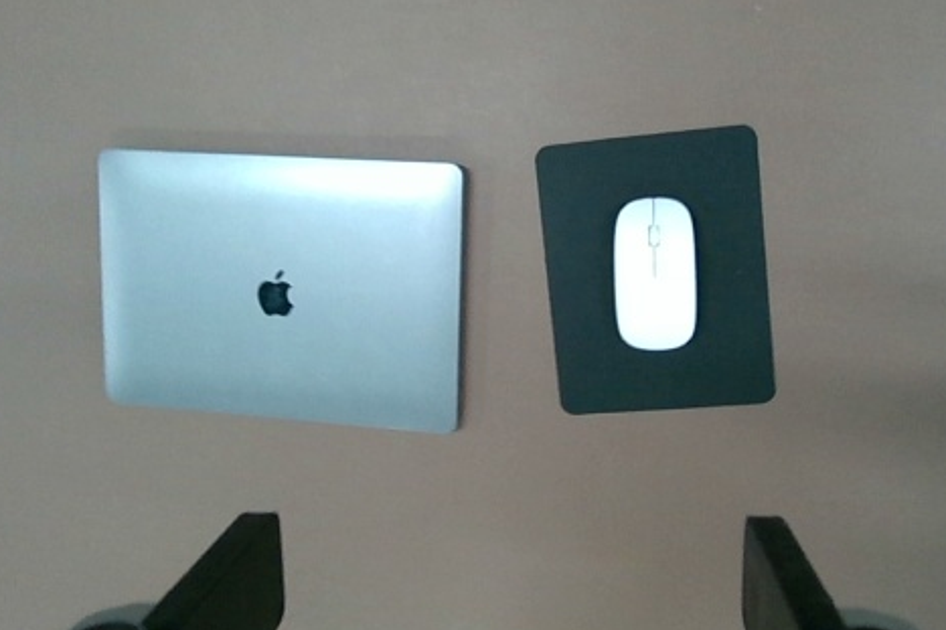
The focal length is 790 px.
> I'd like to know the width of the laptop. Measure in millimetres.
210 mm
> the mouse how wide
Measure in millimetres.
58 mm
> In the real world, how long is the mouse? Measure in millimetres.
112 mm
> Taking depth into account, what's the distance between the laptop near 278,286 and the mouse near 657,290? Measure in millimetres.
300 mm
